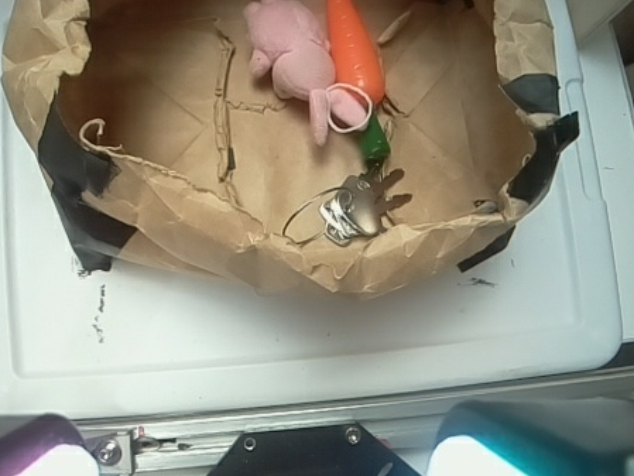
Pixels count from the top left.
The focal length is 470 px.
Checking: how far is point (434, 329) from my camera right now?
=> 0.293 metres.
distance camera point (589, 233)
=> 0.318 metres.
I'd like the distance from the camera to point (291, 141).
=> 0.306 metres.
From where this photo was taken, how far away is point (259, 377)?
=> 0.276 metres.
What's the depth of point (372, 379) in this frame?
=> 0.283 metres.
